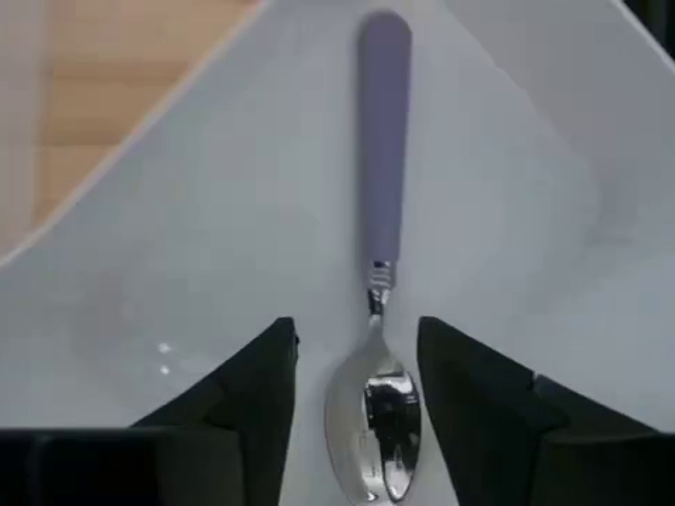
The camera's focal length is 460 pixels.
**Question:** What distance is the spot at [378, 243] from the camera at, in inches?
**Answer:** Its depth is about 6.3 in.

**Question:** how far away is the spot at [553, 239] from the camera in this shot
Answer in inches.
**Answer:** The depth is 6.8 in.

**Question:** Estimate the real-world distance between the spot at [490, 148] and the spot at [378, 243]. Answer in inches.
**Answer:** Around 2.2 in, point to point.

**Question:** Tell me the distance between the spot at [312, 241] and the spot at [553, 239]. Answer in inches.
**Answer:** Roughly 3.6 in.

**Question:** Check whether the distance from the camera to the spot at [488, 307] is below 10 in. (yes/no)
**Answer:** yes

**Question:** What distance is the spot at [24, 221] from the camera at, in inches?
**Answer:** Looks like 5.9 in.

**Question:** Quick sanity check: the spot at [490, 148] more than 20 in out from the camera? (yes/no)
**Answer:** no

